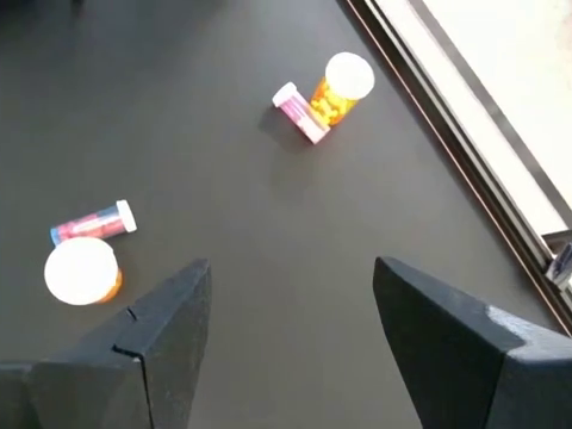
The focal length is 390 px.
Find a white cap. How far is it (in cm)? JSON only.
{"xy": [81, 263], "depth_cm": 26.3}
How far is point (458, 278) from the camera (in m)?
0.39
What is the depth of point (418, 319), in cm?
8.2
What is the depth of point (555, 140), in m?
1.57
